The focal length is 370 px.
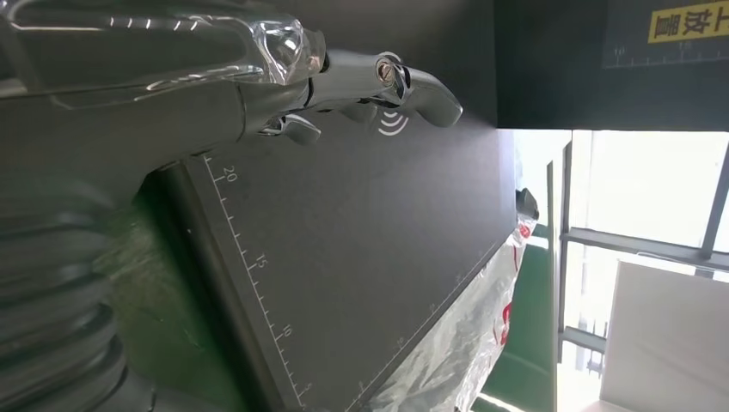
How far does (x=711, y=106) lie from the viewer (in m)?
0.234

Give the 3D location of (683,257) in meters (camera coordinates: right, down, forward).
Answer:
(1.694, 0.260, 1.957)

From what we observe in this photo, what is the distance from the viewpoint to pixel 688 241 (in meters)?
1.967

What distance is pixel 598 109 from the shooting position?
0.271 metres

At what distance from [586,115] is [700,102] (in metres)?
0.064

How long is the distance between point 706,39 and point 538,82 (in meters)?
0.098

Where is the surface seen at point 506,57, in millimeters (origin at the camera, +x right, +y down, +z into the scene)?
(113, -123, 297)

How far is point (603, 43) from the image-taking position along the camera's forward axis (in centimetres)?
25.9

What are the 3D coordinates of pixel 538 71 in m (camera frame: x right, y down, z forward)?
(0.135, -0.108, 0.288)

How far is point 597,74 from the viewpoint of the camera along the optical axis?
266mm

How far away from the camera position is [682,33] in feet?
0.764

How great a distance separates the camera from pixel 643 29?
0.800 feet

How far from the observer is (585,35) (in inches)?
10.36

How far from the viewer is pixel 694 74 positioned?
0.769 ft
